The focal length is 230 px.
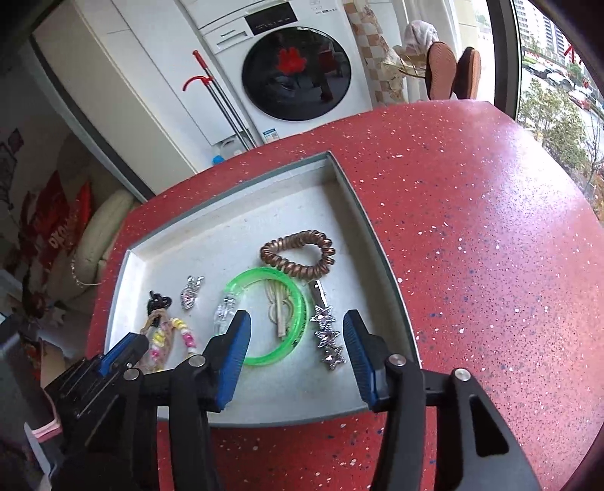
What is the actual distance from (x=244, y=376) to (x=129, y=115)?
99.1cm

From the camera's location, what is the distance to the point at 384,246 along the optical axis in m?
0.18

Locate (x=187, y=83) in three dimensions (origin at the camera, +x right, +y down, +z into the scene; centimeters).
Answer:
(-41.5, -66.6, 62.8)

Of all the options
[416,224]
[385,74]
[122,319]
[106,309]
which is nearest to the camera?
[416,224]

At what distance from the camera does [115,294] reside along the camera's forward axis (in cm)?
22.5

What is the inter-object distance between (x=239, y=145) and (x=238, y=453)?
1248 mm

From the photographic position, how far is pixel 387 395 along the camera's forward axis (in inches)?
2.50

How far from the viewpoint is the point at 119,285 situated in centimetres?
23.5

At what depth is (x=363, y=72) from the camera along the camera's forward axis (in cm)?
81.3

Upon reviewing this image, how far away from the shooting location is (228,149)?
1.12 m

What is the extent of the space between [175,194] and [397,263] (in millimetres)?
370

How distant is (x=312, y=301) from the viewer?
0.540 feet

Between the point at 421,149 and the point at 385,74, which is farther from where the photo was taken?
the point at 385,74

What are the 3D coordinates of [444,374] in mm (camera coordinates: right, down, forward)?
(59, 46, 69)

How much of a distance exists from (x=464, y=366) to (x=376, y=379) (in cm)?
9.6

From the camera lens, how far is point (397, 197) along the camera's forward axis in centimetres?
19.5

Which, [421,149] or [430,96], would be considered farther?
[430,96]

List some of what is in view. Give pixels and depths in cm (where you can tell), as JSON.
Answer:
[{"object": "green bangle", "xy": [286, 302]}, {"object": "copper coil hair tie", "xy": [298, 253]}, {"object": "star hair clip", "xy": [326, 338], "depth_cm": 14.4}]
